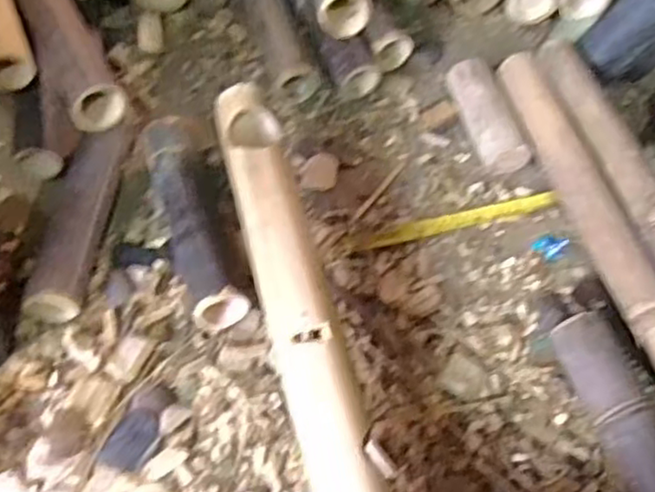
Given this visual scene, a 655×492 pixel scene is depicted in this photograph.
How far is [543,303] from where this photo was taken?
756 mm

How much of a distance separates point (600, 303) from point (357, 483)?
36.0 centimetres

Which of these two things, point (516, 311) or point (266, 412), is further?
point (516, 311)

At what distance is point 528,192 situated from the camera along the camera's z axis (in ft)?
2.771

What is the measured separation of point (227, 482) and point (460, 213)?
1.318 ft

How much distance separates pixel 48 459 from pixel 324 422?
264 millimetres

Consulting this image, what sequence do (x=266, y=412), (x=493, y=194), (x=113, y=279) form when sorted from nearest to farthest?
(x=266, y=412)
(x=113, y=279)
(x=493, y=194)

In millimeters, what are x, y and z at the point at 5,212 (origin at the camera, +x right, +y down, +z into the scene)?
(-368, -38, 794)

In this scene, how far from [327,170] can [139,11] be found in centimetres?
36.1

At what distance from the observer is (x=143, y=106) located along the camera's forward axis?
2.920 ft

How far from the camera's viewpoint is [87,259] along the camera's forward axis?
0.752 metres

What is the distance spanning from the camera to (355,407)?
590mm

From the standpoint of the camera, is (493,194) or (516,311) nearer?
(516,311)

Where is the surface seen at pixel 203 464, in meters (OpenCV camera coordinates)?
(-0.115, 0.202, 0.643)

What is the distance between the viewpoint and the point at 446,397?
27.12 inches

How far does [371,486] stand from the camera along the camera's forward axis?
0.545 m

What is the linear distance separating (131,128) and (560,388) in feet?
1.914

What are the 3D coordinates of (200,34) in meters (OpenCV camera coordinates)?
(-0.175, -0.292, 0.959)

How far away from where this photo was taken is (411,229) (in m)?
0.810

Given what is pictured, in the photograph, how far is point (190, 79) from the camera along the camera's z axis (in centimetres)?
92.2

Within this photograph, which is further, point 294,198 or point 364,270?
point 364,270

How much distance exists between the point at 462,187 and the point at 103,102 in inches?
16.53

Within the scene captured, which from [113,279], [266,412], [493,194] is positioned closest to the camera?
[266,412]
